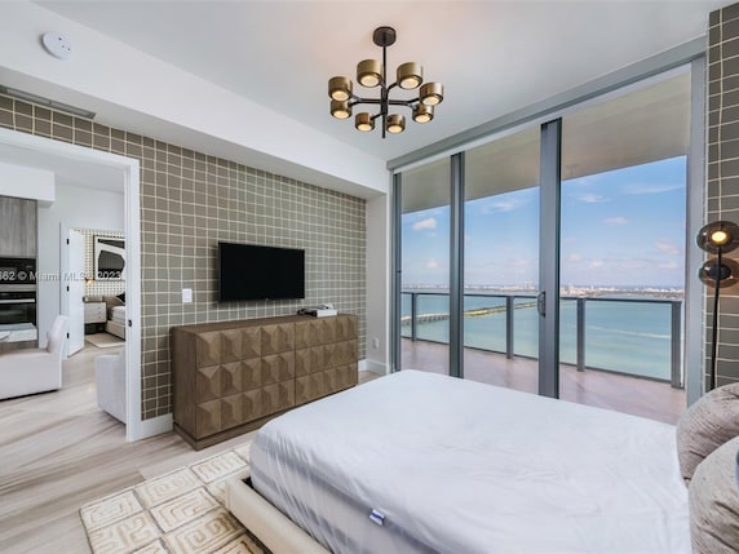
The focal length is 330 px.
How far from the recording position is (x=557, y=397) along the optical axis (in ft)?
9.74

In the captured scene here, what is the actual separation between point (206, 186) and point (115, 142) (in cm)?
70

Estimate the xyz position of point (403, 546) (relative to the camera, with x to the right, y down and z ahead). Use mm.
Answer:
(110, 867, 1071)

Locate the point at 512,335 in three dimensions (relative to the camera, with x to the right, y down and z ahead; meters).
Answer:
(1.64, 0.67, 3.84)

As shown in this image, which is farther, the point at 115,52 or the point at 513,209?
the point at 513,209

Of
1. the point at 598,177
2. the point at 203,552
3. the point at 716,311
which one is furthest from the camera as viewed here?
the point at 598,177

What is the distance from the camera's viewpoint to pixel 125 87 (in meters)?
2.24

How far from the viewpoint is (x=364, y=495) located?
1.19 meters

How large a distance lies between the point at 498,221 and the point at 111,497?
3725mm

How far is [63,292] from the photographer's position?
5060 mm

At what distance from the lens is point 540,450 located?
1.41 metres

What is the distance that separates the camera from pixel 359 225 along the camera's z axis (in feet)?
15.1

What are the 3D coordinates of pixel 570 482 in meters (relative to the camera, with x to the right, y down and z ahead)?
(0.72, 0.73, 1.19)

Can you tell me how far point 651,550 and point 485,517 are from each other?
0.42m

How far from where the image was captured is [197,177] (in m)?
3.01

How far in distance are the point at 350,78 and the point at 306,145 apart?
3.06ft

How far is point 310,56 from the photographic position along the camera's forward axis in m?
2.34

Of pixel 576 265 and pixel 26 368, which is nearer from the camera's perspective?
pixel 576 265

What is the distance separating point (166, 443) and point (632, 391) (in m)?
4.22

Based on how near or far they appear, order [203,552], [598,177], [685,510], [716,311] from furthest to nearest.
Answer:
[598,177] > [716,311] > [203,552] > [685,510]

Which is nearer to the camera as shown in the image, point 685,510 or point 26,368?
point 685,510

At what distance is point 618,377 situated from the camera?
3506 millimetres

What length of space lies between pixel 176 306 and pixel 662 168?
13.5ft
